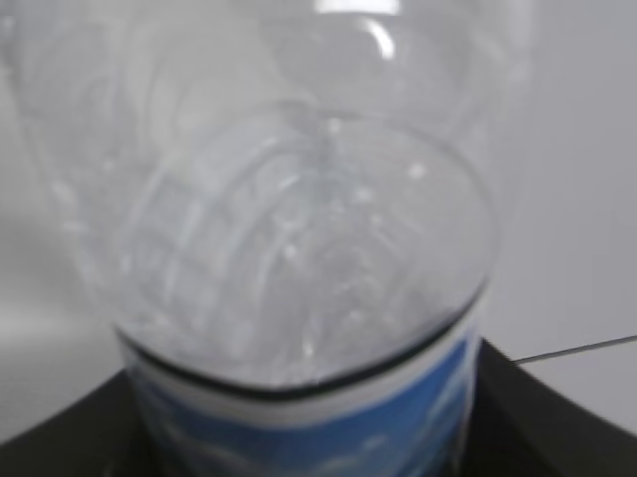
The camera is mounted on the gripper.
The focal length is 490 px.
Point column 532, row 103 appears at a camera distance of 13.1 inches.
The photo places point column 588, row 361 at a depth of 13.0 inches.
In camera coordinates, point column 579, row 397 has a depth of 13.1 inches.
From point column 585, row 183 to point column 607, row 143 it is 1.1 inches.
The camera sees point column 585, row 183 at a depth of 13.0 inches.
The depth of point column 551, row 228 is 13.3 inches.
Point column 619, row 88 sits 12.8 inches from the camera.
